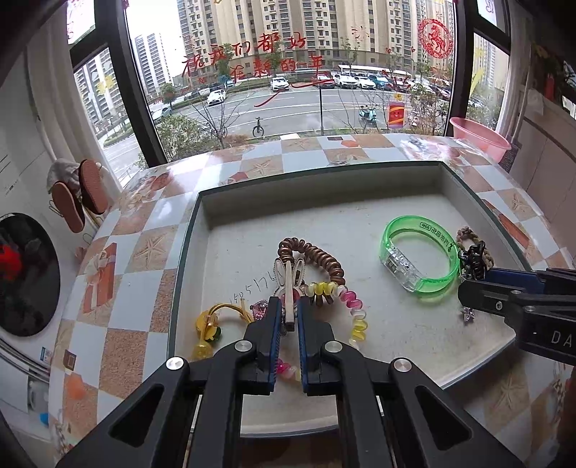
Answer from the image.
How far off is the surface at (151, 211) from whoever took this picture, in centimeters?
~27 cm
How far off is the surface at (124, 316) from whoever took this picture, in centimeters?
~16 cm
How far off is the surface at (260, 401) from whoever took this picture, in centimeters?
~11 cm
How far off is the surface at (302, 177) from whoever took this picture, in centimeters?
~21 cm
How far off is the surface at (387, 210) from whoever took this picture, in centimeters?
~21 cm
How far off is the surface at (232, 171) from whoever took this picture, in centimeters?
~30 cm
